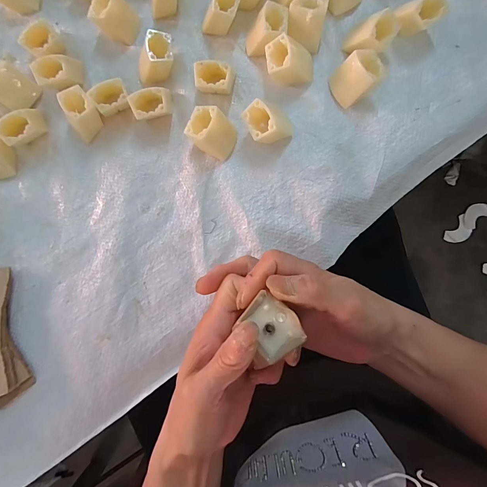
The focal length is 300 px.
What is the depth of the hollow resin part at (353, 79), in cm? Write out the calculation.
Opposite edges: (378, 55), (334, 99)
Physical size ≈ 6.1 cm
Apparent size = √((378 − 334)² + (99 − 55)²) = 62 px
Depth = focal length × physical size / apparent size = 300 × 6.1 / 62 = 29.5 cm
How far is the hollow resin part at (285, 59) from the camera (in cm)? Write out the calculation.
Opposite edges: (284, 33), (284, 85)
Physical size ≈ 5.2 cm
Apparent size = 85 − 33 = 52 px
Depth = focal length × physical size / apparent size = 300 × 5.2 / 52 = 30.0 cm
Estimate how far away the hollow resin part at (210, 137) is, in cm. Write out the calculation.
Opposite edges: (190, 116), (235, 145)
Physical size ≈ 5.2 cm
Apparent size = √((235 − 190)² + (145 − 116)²) = 54 px
Depth = focal length × physical size / apparent size = 300 × 5.2 / 54 = 28.9 cm
